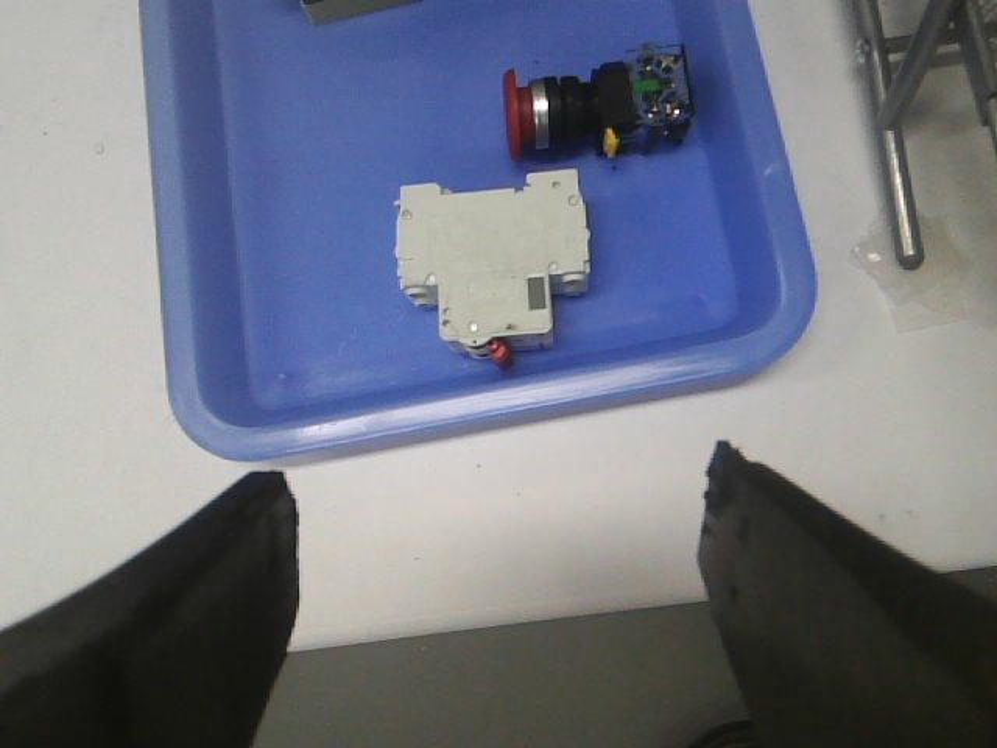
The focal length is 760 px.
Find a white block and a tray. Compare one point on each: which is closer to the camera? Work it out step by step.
White block: pixel (491, 254), depth ≈ 30.4 cm
Tray: pixel (282, 187), depth ≈ 35.7 cm
Compare the depths: 30.4 < 35.7
Closer to the camera: white block
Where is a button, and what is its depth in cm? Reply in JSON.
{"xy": [600, 105], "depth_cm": 31.9}
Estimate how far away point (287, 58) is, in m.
0.371
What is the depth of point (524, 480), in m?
0.323
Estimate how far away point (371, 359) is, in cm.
33.7
